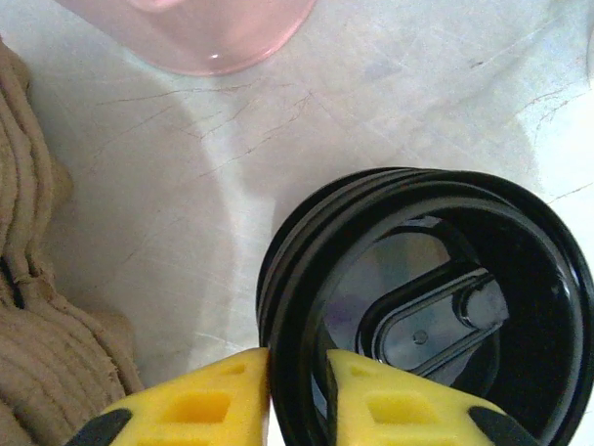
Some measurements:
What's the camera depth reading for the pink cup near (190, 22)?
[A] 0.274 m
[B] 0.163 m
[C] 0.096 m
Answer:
C
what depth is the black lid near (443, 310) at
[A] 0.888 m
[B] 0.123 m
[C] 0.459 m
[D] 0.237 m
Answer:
B
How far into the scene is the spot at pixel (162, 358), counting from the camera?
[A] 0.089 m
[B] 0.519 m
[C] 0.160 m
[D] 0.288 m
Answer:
C
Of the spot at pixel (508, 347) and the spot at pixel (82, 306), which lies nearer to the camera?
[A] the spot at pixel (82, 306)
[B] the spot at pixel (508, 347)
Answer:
B
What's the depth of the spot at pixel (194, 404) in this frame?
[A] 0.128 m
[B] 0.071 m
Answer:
B
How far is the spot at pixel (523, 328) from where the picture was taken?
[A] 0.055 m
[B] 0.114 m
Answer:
B
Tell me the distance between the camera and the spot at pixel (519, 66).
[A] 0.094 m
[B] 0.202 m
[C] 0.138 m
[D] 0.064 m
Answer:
C
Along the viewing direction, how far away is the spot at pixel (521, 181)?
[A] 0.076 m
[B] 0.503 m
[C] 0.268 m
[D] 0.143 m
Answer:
D
